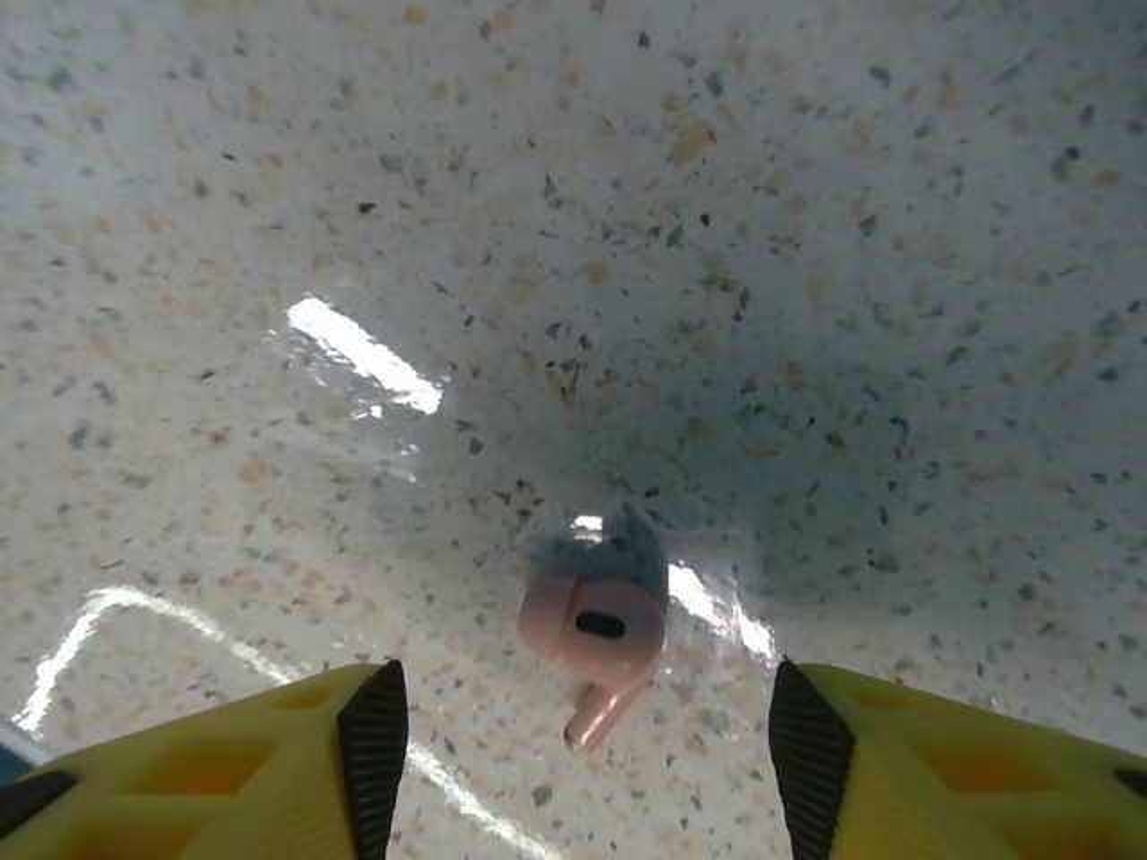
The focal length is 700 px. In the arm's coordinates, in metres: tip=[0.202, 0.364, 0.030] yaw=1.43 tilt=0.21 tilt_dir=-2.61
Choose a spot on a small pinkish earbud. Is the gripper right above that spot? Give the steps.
Small pinkish earbud: at (603, 627)
Where the gripper would land: (592, 665)
Offset right in the image ≈ 0.001 m
Offset up in the image ≈ 0.006 m
Image right, in the arm's axes = (cos(yaw), sin(yaw)) = (cos(1.43), sin(1.43)) = (0.140, 0.990)
Image up, in the arm's axes = (-sin(yaw), cos(yaw)) = (-0.990, 0.140)
Move = offset right × image right + offset up × image up = 0.001 × (0.140, 0.990) + 0.006 × (-0.990, 0.140) = (-0.006, 0.002) m
New position = tip + move = (0.202, 0.364) + (-0.006, 0.002) = (0.196, 0.366) m
Length of the move = √((-0.006)² + 0.002²) = 0.006 m
Lined up (within 0.02 m)? 0.006 < 0.02, so yes
